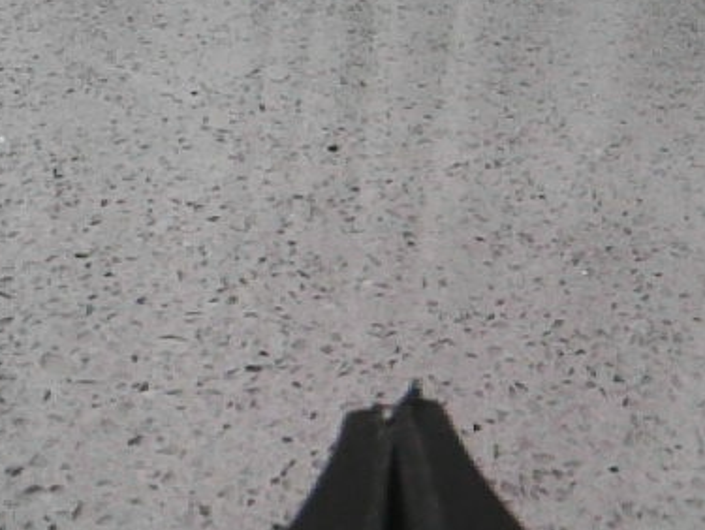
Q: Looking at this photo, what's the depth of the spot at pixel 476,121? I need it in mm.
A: about 262 mm
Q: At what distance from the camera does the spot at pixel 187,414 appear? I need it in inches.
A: about 6.8 in
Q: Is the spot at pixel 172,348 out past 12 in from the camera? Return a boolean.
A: false
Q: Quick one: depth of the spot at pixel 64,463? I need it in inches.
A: about 6.4 in
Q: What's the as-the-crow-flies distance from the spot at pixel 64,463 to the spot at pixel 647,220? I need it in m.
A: about 0.148 m
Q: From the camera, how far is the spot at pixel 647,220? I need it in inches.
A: about 9.0 in
